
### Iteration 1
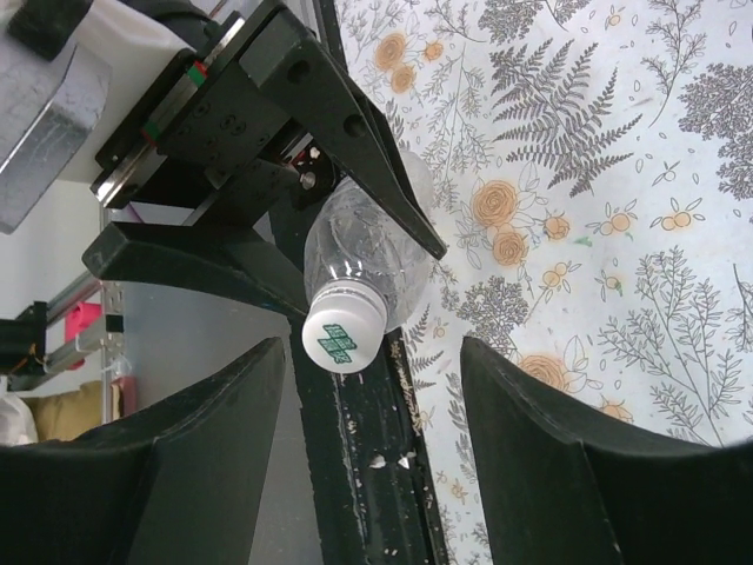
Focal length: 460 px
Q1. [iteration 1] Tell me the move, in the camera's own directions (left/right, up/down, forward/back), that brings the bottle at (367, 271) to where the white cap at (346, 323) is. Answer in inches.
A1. 0.3 to the left, then 0.8 down, then 1.0 back


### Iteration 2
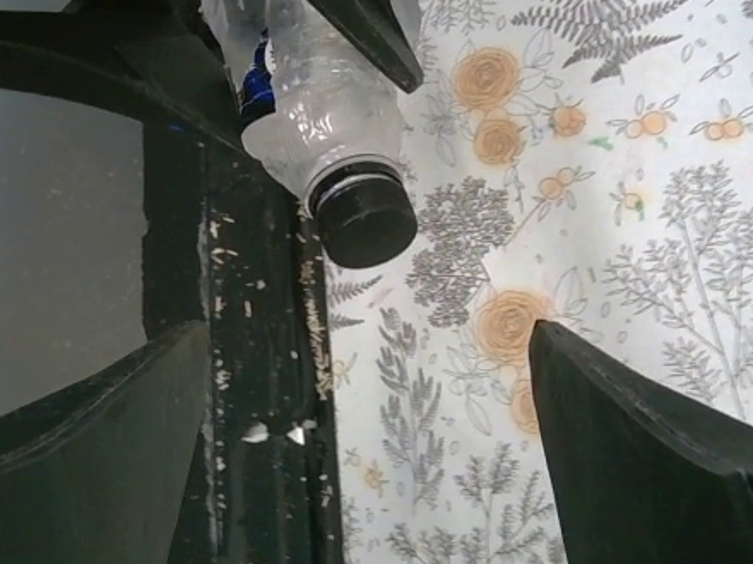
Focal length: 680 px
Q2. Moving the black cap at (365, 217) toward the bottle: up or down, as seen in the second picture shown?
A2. up

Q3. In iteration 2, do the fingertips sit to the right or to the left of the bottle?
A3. right

